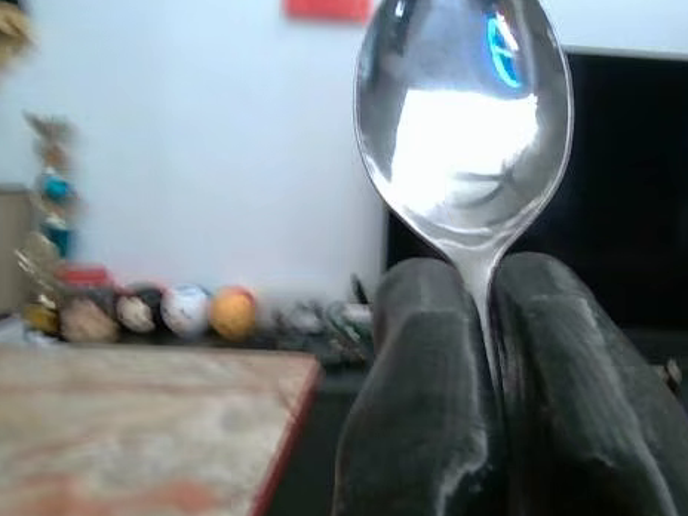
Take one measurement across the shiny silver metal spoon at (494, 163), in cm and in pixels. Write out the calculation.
Real span ~ 3.6 cm
Endpoints: (365, 163), (565, 163)
Apparent span = 565 - 365 = 200 px
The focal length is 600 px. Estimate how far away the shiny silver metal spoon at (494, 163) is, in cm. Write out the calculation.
Depth = focal length * real span / apparent span = 600 * 3.6 / 200 = 10.8 cm
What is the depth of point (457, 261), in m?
0.103
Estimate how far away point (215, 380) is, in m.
0.763
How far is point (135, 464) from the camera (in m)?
0.514
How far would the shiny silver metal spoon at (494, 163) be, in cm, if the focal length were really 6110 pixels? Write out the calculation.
Depth = focal length * real span / apparent span = 6110 * 3.6 / 200 = 110.0 cm
